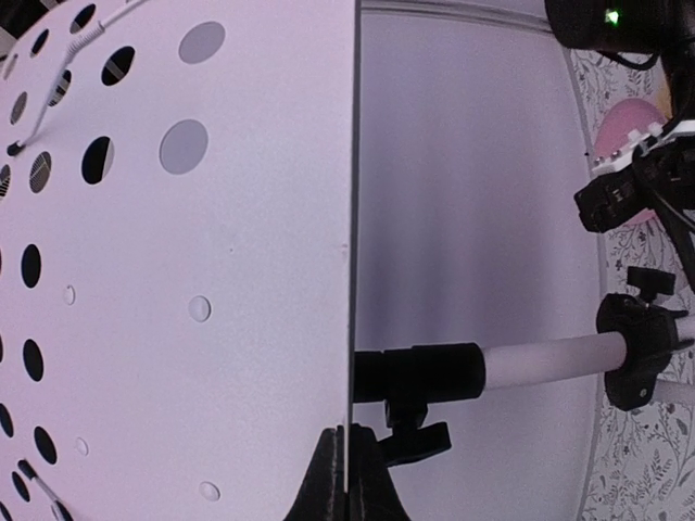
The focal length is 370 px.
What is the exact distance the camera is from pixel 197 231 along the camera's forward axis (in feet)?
0.344

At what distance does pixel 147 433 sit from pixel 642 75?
27.49 inches

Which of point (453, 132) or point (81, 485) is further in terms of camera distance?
point (453, 132)

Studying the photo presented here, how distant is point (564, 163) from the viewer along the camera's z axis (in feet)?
1.990

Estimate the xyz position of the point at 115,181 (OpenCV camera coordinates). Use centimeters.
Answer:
(-8.1, -2.6, 11.3)

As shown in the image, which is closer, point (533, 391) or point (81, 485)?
point (81, 485)

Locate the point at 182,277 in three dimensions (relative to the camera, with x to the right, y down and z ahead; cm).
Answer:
(-4.9, 0.7, 10.5)

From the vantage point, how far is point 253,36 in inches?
4.26

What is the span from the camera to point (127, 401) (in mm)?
106

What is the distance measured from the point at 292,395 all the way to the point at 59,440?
0.118m

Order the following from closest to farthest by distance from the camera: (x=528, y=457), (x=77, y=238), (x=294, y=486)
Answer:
(x=294, y=486)
(x=77, y=238)
(x=528, y=457)

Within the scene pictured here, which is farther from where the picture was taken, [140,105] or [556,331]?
[556,331]

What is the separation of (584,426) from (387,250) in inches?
20.16

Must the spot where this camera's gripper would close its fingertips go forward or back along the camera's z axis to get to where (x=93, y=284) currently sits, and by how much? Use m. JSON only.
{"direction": "forward", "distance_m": 0.018}

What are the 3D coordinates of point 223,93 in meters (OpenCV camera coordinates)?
(-0.039, -0.052, 0.108)

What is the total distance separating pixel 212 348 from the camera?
0.101m

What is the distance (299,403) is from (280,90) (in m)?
0.092

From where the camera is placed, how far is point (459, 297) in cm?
58.7

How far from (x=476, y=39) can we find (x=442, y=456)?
2.633 ft

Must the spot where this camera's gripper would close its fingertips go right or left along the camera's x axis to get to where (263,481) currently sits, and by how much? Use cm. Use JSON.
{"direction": "left", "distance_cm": 2.5}

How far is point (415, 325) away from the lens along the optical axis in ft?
1.916

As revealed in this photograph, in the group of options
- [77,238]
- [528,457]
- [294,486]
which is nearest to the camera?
[294,486]

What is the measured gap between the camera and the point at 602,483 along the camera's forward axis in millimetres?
465

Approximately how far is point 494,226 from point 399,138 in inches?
8.85

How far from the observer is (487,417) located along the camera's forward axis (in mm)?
562

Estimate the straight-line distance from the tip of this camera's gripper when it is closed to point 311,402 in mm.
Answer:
15

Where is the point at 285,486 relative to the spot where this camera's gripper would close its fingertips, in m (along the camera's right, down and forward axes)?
(-0.018, 0.017, 0.002)
